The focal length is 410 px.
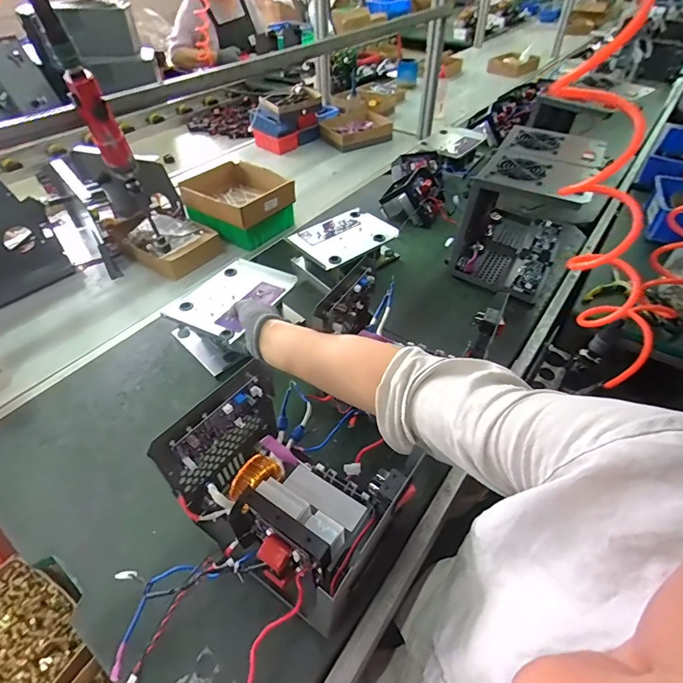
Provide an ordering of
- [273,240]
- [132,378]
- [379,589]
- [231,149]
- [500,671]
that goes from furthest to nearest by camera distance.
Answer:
[231,149] → [273,240] → [132,378] → [379,589] → [500,671]

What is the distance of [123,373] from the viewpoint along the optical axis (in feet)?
2.309

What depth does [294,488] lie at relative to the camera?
1.632ft

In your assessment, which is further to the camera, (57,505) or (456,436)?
(57,505)

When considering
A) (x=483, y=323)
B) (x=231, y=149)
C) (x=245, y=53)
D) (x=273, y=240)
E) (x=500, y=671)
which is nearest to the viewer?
(x=500, y=671)

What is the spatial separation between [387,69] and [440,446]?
1.996 m

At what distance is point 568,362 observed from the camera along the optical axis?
75.9cm

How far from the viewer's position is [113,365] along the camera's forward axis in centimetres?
72.1

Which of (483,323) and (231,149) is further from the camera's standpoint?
(231,149)

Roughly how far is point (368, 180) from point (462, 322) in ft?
1.943

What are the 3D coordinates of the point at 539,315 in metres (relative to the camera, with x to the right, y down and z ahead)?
(0.390, -0.050, 0.815)

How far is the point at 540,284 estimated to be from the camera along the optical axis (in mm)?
847

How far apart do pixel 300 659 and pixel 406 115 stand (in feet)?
5.184

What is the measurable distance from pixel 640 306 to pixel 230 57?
2.058m

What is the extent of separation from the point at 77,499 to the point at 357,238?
655mm

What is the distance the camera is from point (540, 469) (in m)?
0.280

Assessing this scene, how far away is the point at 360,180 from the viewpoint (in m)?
1.204

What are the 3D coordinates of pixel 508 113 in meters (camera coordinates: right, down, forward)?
(0.525, -0.717, 1.301)

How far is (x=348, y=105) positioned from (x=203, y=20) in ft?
3.071

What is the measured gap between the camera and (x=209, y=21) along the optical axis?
1.809 meters

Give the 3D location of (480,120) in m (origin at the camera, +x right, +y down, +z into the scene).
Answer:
(0.425, -0.675, 1.264)

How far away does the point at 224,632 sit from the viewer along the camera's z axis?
0.444 m

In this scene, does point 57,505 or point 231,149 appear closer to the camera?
point 57,505
